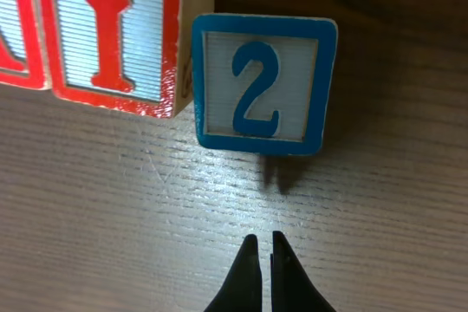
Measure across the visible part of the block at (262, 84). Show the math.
Real size ≈ 3.0 cm
Endpoints: (194, 82), (330, 87)
Apparent size = √((330 - 194)² + (87 - 82)²) = 136 px
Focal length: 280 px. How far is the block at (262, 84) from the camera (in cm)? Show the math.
Distance from the camera = focal length × real size / apparent size = 280 × 3.0 / 136 = 6.2 cm
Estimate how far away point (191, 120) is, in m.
0.098
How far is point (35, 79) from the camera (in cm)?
6.4
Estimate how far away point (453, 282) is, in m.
0.120
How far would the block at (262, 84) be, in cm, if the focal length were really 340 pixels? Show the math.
Distance from the camera = focal length × real size / apparent size = 340 × 3.0 / 136 = 7.5 cm
